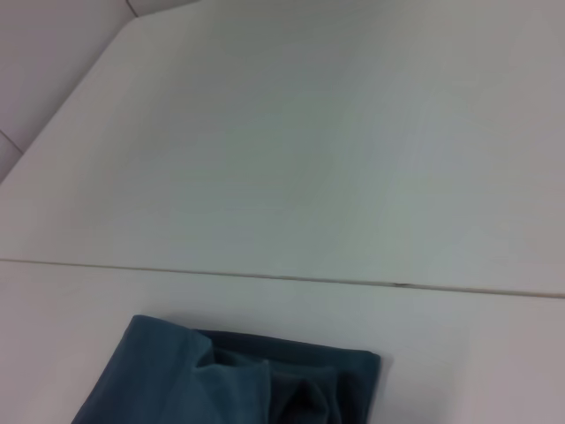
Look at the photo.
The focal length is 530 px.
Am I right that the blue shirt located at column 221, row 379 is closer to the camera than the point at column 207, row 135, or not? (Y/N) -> Y.
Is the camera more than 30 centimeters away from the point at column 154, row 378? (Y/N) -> Y.
